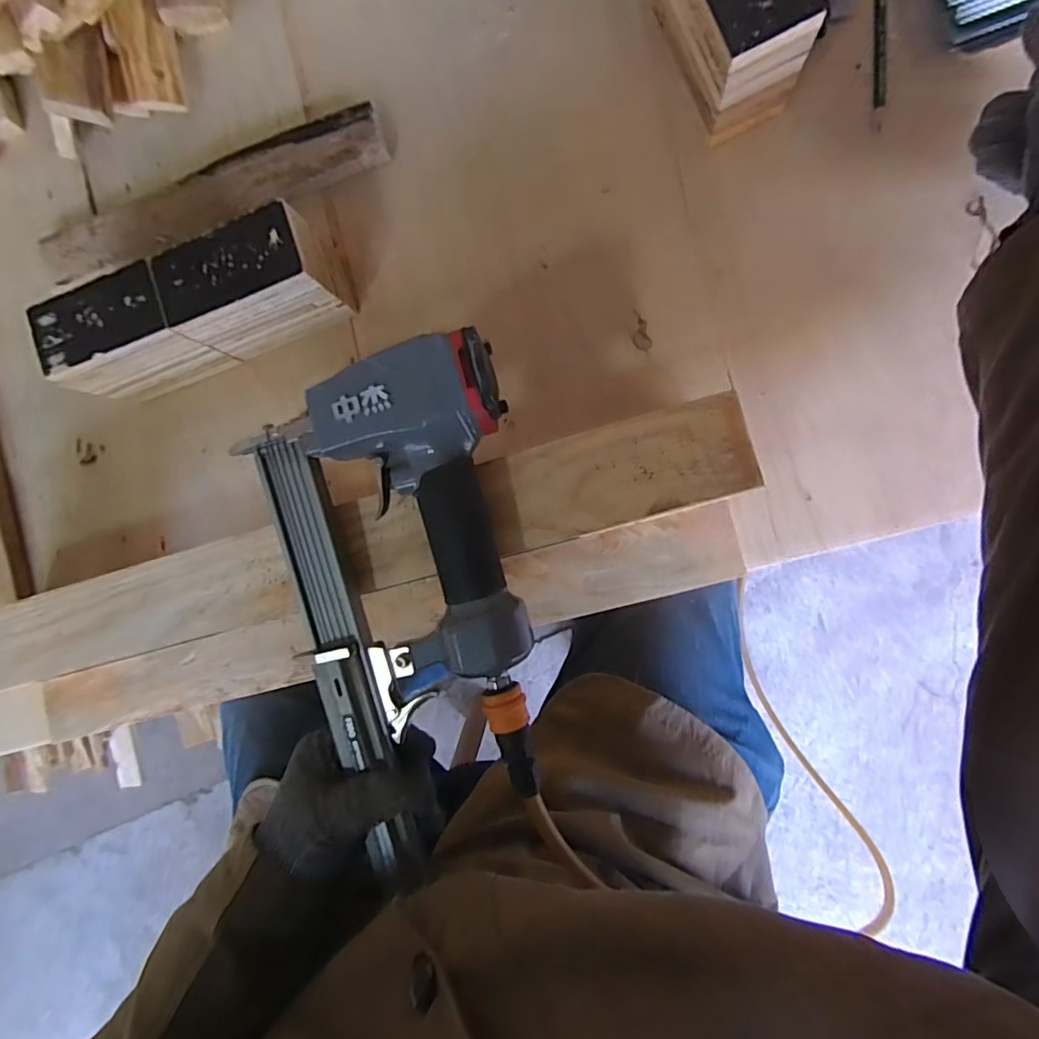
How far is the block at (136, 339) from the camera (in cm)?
46.3
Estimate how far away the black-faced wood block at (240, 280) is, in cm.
45.2
